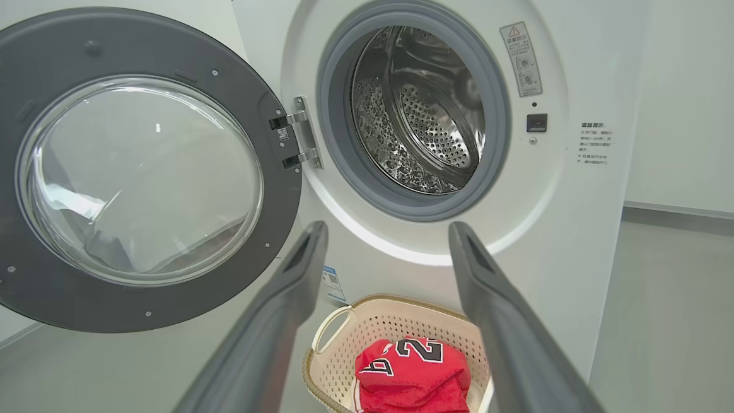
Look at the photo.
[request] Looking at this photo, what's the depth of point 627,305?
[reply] ~63.1 cm
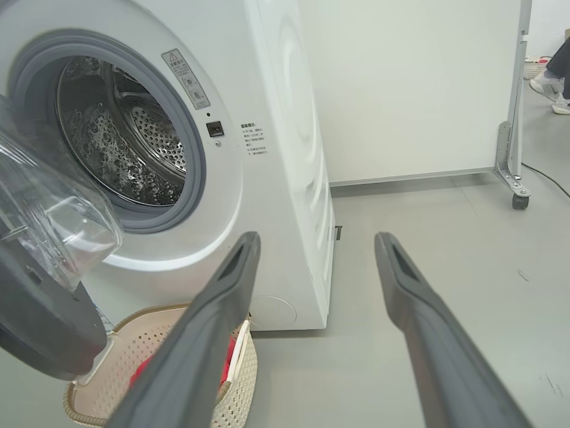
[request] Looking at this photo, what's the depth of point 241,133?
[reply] ~40.4 cm
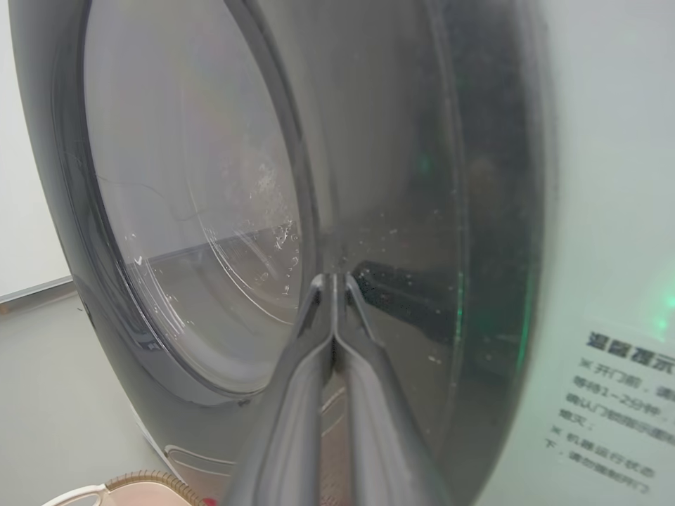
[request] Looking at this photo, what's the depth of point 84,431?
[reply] ~65.9 cm
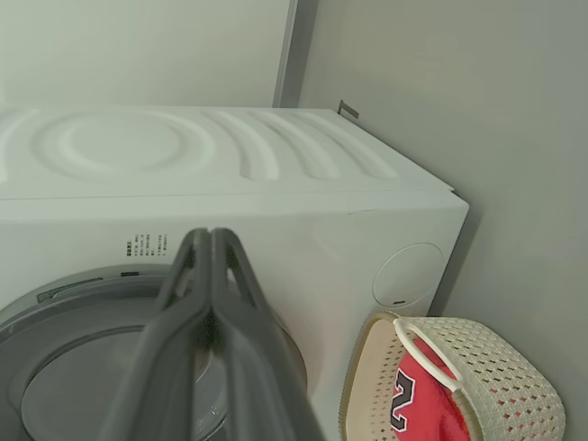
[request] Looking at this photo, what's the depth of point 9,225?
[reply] ~32.0 cm
